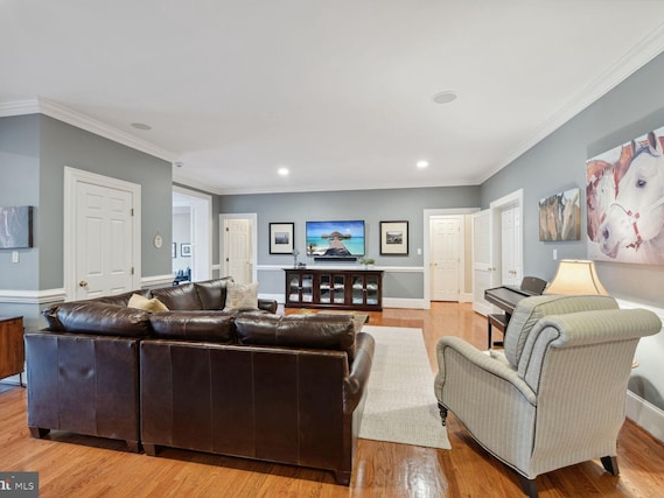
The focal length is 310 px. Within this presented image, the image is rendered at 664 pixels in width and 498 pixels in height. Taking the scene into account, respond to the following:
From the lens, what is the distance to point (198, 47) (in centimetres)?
213

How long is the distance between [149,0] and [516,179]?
4.46m

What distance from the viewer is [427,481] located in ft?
5.68

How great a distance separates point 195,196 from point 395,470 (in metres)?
6.09

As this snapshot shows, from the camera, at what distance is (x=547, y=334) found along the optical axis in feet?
4.77

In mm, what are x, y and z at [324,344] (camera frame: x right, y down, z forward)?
(-39, 525, 1719)

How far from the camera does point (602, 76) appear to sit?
246 centimetres

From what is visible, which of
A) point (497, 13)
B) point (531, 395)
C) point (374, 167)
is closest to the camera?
point (531, 395)

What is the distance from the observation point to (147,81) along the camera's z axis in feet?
8.45

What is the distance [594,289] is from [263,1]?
283 centimetres

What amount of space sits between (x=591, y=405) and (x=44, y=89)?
179 inches

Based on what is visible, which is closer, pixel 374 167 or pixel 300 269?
pixel 374 167

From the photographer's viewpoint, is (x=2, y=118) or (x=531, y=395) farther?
(x=2, y=118)

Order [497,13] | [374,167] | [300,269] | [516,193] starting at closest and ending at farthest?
[497,13] < [516,193] < [374,167] < [300,269]

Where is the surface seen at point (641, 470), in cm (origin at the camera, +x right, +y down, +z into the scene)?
(178, 128, 181)

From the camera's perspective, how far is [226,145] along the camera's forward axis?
4.17 meters

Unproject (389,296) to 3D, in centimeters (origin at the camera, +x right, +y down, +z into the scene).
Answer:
(120, 101, 660)

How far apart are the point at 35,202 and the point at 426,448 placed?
3936mm

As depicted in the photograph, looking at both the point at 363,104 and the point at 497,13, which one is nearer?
the point at 497,13

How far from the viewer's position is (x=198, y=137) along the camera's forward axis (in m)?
3.87

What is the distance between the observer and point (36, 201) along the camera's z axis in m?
2.95

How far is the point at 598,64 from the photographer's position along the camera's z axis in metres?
2.34

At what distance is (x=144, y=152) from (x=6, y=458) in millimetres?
3456
